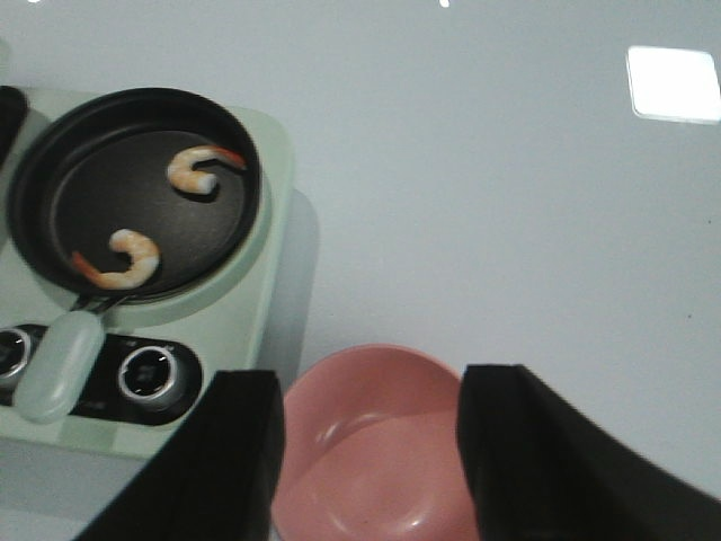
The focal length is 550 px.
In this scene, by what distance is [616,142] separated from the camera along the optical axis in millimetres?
480

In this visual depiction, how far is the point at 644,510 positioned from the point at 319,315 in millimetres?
342

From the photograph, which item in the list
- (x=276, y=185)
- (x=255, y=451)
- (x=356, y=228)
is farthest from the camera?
(x=356, y=228)

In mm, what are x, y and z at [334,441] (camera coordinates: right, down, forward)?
(-15, 117, 354)

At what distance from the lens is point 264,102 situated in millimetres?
503

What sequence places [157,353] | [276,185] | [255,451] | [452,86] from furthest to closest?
[452,86]
[276,185]
[157,353]
[255,451]

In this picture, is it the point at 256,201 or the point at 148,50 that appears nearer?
the point at 256,201

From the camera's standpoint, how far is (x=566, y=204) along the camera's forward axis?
45.0 centimetres

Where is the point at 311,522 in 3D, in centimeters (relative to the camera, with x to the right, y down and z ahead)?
(-2.7, 15.6, 32.9)

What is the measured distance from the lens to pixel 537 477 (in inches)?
3.23

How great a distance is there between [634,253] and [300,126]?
293 millimetres

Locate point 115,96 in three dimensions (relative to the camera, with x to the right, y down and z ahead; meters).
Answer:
(-0.173, -0.116, 0.401)

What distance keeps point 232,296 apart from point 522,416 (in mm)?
276

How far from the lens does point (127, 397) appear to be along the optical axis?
30.3cm

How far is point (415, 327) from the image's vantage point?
0.40 meters

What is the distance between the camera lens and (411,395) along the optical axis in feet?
1.15

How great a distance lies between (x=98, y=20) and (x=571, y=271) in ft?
1.63

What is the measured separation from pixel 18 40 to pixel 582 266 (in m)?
0.55

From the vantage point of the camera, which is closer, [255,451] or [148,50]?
[255,451]

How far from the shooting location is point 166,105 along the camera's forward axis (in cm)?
40.5

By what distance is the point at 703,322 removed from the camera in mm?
401

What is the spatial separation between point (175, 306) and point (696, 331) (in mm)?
359

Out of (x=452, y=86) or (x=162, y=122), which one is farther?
(x=452, y=86)
